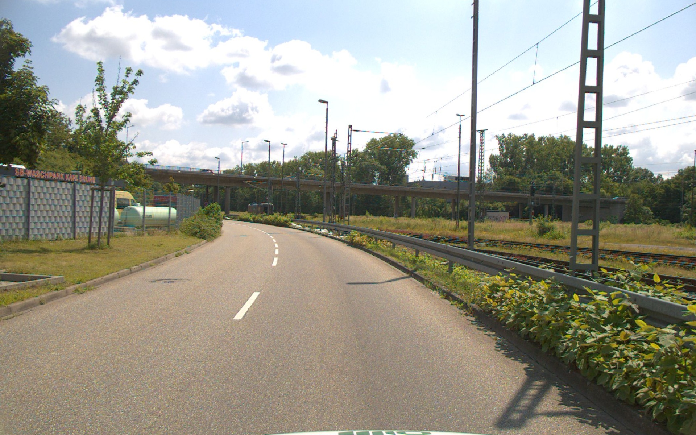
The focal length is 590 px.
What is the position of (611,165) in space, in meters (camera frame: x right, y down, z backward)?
(3.47, -0.63, -7.89)

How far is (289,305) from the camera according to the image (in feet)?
32.5

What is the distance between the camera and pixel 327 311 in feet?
30.7

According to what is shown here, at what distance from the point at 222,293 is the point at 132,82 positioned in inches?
460

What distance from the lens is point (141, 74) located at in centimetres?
2043

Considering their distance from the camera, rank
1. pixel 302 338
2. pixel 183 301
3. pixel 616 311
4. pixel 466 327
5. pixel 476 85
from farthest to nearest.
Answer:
pixel 476 85 → pixel 183 301 → pixel 466 327 → pixel 302 338 → pixel 616 311

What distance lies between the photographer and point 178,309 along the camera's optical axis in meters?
9.38

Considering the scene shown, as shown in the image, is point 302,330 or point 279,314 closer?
point 302,330

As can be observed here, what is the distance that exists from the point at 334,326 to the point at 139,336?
2511 millimetres

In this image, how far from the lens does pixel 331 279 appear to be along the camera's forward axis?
1380 cm

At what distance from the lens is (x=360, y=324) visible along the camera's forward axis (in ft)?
26.8

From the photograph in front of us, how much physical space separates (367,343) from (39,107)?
38.3 feet

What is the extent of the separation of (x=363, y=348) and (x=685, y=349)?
356 centimetres

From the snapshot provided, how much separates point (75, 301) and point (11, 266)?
406 centimetres

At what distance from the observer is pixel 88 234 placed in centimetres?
1937

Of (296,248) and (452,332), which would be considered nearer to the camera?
(452,332)

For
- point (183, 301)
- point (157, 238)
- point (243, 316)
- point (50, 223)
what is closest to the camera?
point (243, 316)

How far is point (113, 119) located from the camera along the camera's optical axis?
19.6 metres

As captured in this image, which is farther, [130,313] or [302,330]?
[130,313]

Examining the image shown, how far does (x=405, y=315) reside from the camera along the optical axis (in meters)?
8.91

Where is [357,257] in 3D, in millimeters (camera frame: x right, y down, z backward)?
(131, 1413, -19770)

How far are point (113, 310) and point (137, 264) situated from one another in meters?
6.69

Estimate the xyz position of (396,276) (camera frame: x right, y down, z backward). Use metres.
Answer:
(1.06, 1.46, -14.41)
